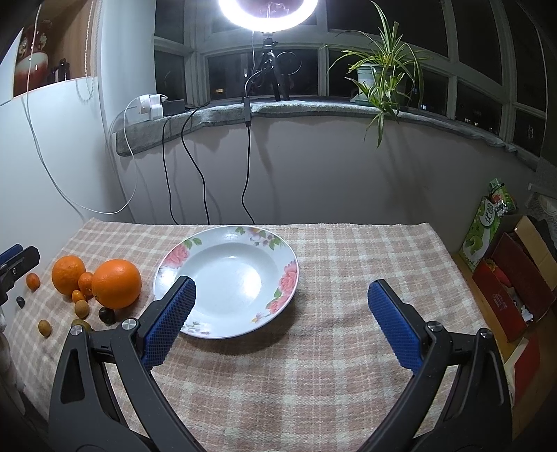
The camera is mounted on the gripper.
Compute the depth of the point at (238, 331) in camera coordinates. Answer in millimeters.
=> 174 millimeters
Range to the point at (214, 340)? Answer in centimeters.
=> 19.4 centimeters
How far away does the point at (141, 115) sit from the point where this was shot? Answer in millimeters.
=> 489 millimeters
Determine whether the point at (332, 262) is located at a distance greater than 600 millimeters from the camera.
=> no
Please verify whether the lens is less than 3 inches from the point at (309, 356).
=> no
